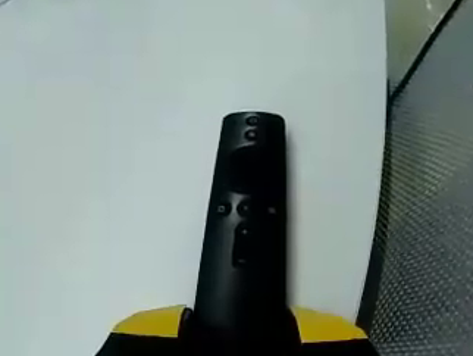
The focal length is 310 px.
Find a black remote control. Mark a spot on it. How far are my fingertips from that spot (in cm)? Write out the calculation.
Where the fingertips would meet: at (234, 268), depth ≈ 12.4 cm
Black remote control: at (235, 325), depth ≈ 9.7 cm
Ahead = object depth − fingertip depth = 9.7 − 12.4 = -2.7 cm
Right of the fingertips ≈ 0.1 cm
Down from the fingertips ≈ 1.1 cm
Total distance = √(ahead² + right² + down²) = √((-2.7)² + 0.1² + 1.1²) = 2.9 cm
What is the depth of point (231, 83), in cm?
22.3
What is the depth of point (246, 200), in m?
0.126
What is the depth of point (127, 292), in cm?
12.9
